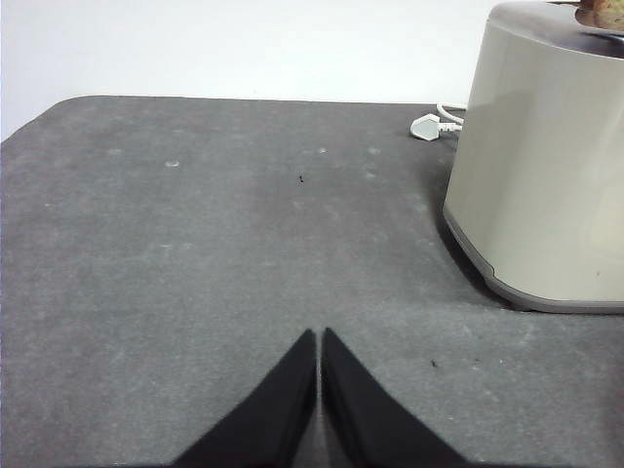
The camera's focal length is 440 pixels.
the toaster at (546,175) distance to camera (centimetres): 25.8
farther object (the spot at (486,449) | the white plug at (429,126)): white plug at (429,126)
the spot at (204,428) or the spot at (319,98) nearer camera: spot at (204,428)
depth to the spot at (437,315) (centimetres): 30.9
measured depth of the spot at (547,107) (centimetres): 24.5
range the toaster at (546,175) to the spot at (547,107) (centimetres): 3.9
